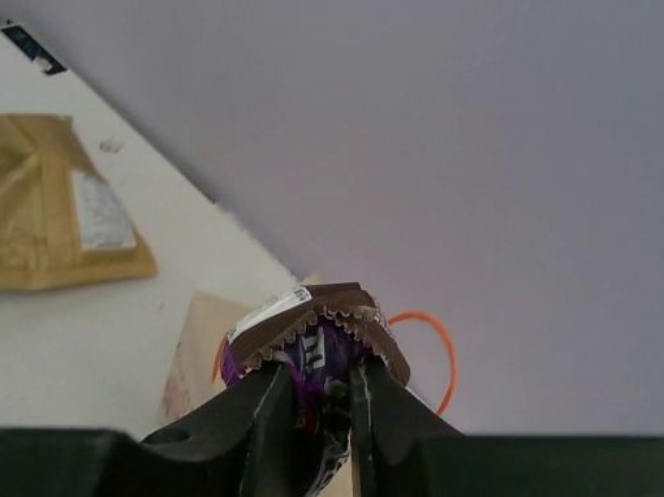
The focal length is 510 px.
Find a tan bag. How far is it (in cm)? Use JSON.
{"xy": [42, 221], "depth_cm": 54.3}
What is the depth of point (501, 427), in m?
0.661
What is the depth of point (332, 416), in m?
0.119
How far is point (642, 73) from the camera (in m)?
0.377
